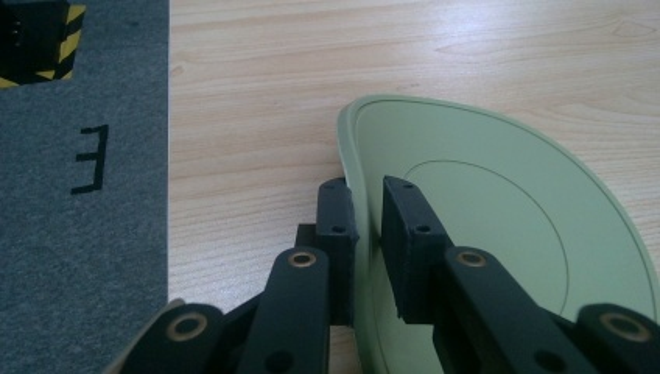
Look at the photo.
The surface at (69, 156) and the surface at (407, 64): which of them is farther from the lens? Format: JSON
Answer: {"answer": "surface at (69, 156)"}
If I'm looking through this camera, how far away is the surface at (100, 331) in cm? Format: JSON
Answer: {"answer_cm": 81.4}
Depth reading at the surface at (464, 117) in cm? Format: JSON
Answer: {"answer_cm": 17.9}
